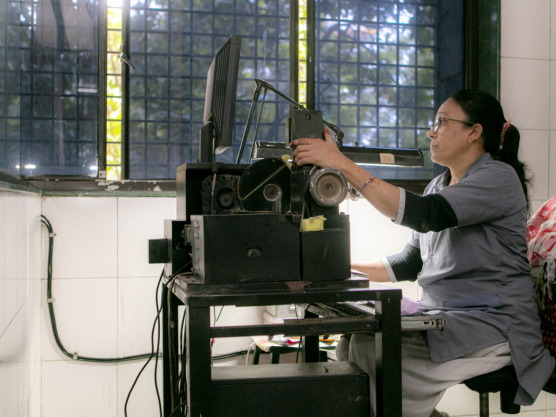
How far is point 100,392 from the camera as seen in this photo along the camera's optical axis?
7.21 feet

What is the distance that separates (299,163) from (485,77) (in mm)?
1810

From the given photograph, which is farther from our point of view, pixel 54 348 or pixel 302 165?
pixel 54 348

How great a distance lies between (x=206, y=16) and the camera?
8.32 ft

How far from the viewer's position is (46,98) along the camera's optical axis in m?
2.24

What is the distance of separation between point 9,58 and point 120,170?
74cm

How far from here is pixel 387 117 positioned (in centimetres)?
271

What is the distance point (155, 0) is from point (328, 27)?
0.89 metres

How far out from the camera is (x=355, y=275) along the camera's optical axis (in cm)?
118

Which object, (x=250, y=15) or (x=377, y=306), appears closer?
(x=377, y=306)

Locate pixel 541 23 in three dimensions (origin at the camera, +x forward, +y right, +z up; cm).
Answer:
(253, 134, 94)

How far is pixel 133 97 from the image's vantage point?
2.42 m

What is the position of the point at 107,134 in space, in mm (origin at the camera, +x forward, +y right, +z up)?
(2353, -794, 343)

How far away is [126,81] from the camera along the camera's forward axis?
234cm

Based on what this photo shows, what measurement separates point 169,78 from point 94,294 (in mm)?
1089

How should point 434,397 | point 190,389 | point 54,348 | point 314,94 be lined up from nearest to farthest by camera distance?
point 190,389 < point 434,397 < point 54,348 < point 314,94

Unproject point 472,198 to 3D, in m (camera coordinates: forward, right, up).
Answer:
(1.36, 0.53, 0.03)

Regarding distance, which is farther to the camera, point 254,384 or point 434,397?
point 434,397

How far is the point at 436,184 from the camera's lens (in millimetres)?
1772

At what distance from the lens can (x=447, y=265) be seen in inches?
58.4

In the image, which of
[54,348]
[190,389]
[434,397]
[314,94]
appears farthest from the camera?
[314,94]

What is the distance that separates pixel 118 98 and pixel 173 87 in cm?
28

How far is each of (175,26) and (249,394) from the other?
1991 mm
